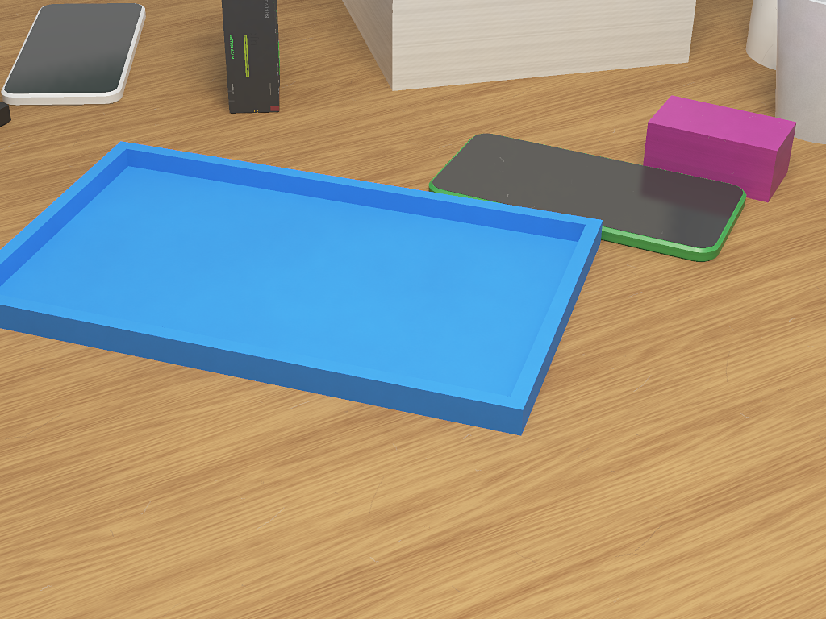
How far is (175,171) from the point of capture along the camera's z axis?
0.770m

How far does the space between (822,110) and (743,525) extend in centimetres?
34.6

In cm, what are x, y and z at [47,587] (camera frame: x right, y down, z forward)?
(-13.4, 10.2, 51.0)

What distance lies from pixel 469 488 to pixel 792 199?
0.997ft

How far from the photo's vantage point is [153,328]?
625 millimetres

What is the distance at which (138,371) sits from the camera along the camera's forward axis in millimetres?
621

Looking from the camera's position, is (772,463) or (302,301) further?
(302,301)

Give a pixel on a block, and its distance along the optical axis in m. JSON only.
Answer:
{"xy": [720, 145], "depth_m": 0.752}

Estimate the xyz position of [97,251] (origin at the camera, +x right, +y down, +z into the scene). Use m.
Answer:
(-0.160, -0.030, 0.702)

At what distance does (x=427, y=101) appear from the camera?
2.820 ft

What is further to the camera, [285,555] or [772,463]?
[772,463]

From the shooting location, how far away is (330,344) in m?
0.635

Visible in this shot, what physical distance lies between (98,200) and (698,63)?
0.407m

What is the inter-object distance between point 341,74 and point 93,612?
47.6cm

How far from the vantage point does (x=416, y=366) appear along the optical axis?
0.621 m

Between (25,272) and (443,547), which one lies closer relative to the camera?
(443,547)

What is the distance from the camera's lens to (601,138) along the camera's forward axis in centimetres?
81.9

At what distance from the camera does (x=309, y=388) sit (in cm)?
60.8
